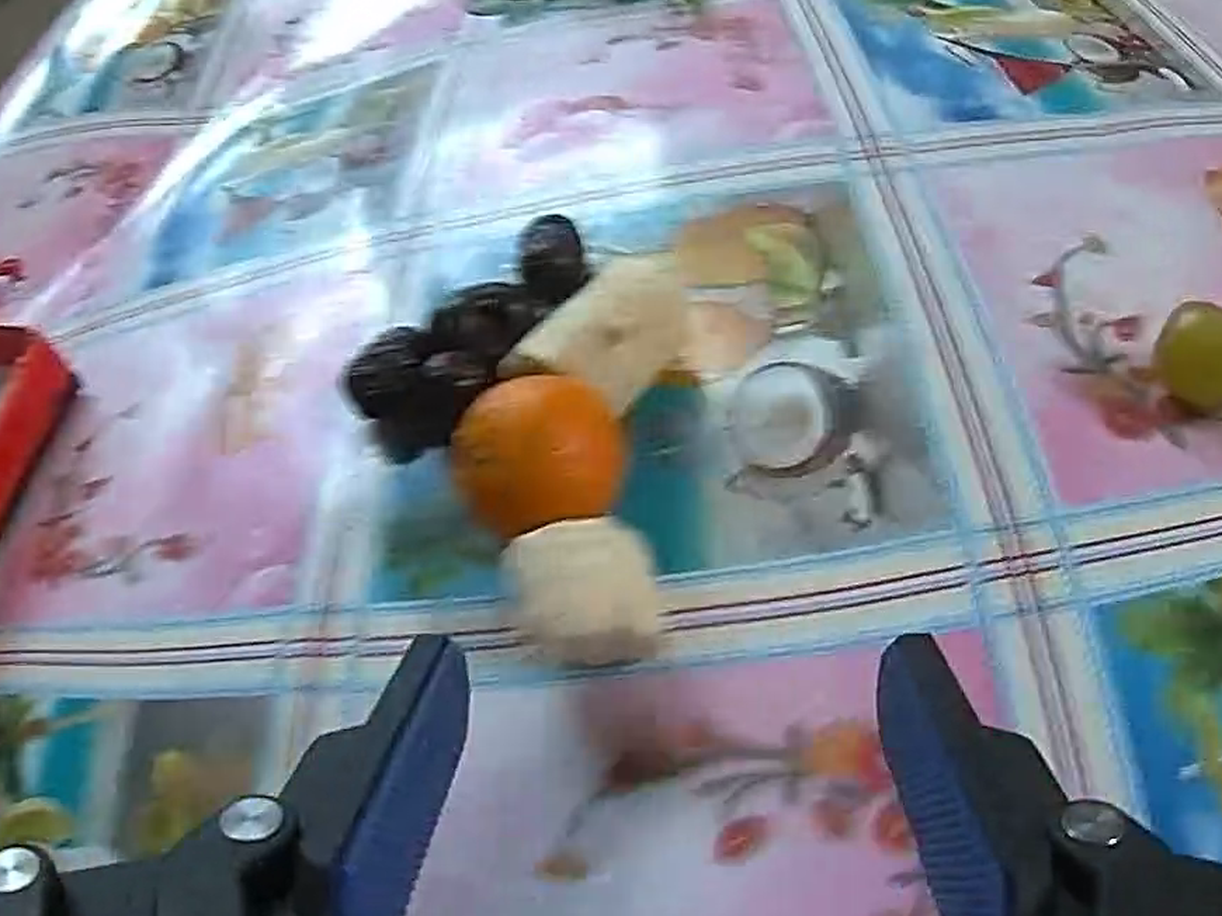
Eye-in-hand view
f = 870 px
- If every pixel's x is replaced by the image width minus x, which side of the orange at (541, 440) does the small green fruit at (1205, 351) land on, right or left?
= left
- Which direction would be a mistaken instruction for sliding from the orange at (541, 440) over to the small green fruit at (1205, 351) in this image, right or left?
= left
